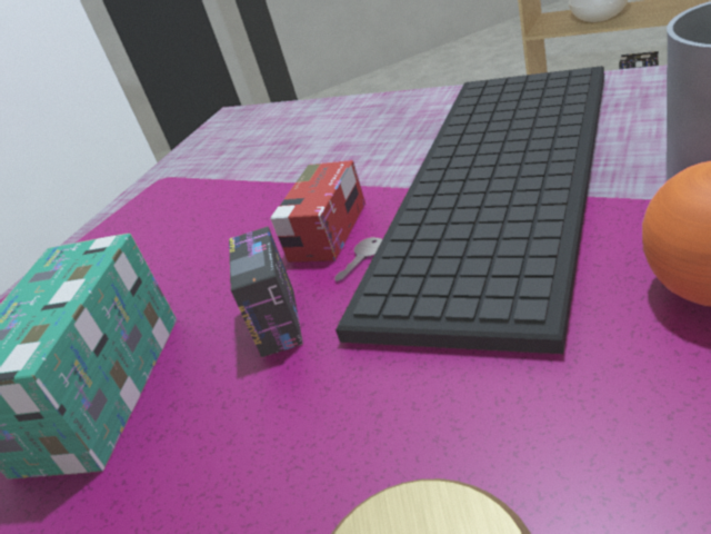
closest to lens, the box seen at (319, 211) or point (402, 98)	box seen at (319, 211)
camera-nearest of the key seen at (361, 254) and point (129, 342)	point (129, 342)
more distant: point (321, 213) or point (119, 353)	point (321, 213)
